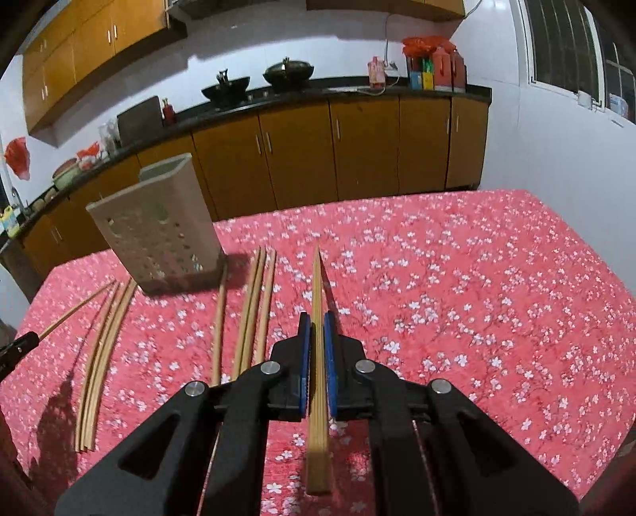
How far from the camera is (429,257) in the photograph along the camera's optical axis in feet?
0.90

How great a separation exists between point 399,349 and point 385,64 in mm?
2077

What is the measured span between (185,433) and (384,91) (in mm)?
1508

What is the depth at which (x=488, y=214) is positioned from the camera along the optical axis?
1.100ft

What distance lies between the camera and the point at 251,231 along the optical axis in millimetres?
355

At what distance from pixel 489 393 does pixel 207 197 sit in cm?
152.6

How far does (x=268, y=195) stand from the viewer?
1419mm

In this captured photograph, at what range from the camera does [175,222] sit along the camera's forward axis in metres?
0.21

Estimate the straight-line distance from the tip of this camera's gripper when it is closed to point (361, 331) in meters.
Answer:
0.09

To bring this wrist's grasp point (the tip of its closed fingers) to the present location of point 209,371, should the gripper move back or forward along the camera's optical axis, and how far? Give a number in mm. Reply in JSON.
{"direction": "forward", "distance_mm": 59}

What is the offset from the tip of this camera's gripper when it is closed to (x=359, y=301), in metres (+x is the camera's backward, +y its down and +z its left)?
(-0.108, 0.006, -0.040)

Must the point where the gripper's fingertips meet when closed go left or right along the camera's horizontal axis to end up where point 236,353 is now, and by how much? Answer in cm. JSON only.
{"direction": "left", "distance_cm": 7.3}

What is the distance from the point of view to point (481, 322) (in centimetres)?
19.3

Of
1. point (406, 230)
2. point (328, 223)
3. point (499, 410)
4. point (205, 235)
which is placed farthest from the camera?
point (328, 223)

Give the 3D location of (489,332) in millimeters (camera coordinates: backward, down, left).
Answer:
(-183, 70, -162)

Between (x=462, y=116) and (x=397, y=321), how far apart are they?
1683mm

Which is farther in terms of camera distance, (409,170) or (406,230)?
(409,170)

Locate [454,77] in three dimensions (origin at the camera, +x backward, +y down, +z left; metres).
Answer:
(-1.215, -1.320, -1.001)

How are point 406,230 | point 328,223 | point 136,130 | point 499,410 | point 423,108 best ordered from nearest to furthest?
point 499,410 → point 406,230 → point 328,223 → point 423,108 → point 136,130

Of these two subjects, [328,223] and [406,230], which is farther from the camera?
[328,223]

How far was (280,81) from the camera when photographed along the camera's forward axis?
3.952ft

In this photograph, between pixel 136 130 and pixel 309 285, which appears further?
pixel 136 130

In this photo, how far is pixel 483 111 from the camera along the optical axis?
1204 mm

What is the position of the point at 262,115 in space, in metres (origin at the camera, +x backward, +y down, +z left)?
(-1.117, -0.753, 0.290)

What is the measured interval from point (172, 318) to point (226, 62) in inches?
73.72

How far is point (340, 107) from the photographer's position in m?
1.15

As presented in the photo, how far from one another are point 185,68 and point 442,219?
1.99m
